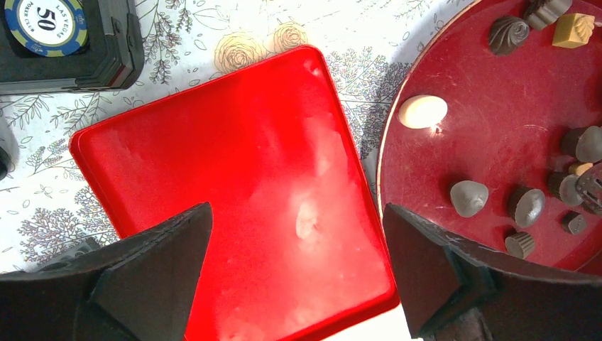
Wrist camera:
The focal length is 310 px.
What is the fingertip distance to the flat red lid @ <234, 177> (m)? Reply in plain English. Measured at the fingertips, my distance to the flat red lid @ <234, 177> is 0.115 m.
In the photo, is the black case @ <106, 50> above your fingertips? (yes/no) Yes.
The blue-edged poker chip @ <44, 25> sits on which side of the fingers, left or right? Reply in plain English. For alignment with the blue-edged poker chip @ <44, 25>, the direction of travel is left.
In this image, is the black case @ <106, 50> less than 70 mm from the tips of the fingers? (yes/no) no
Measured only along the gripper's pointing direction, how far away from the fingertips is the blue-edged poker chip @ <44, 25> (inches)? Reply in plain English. For the fingertips to be even with the blue-edged poker chip @ <44, 25>, the arm must advance 3.6 in.
